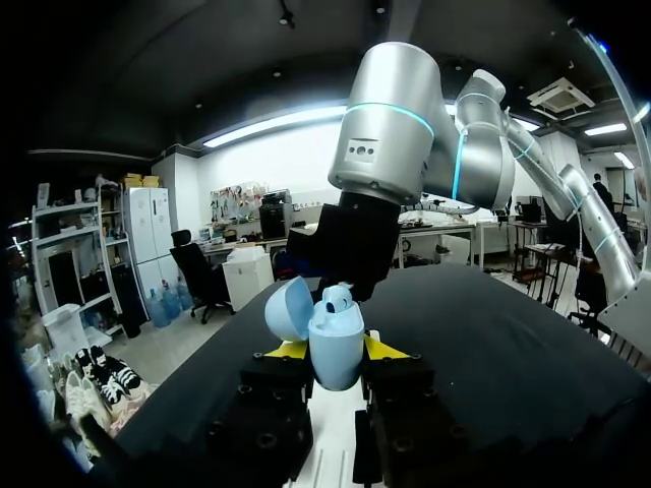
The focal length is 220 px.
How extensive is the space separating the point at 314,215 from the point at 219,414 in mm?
2977

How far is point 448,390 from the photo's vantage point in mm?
191

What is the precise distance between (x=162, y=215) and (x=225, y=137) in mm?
1547

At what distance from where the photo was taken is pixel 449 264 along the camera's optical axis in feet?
2.25

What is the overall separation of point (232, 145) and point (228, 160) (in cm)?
27.1

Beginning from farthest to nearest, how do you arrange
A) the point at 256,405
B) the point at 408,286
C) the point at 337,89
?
the point at 337,89, the point at 408,286, the point at 256,405

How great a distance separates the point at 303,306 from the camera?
0.332 ft

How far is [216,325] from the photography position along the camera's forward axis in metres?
2.01

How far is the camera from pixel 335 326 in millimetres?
93

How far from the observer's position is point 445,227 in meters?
2.16

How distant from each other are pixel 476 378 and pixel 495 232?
147.18 inches

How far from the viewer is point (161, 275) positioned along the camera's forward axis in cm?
234.4

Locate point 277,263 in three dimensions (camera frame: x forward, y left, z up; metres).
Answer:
(2.867, 0.868, -0.108)

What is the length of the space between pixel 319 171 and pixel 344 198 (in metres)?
3.07

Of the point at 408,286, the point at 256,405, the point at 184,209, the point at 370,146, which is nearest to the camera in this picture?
the point at 256,405

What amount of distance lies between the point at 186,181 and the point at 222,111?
4.467 feet

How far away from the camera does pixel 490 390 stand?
165 mm

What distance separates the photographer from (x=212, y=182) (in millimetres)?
3179

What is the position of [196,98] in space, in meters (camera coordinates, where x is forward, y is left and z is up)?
(2.146, 2.309, 2.544)

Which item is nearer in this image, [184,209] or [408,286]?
[408,286]

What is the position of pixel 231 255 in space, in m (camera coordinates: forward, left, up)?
(2.150, 1.197, 0.004)

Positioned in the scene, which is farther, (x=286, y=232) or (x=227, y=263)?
(x=286, y=232)

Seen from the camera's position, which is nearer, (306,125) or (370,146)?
(370,146)
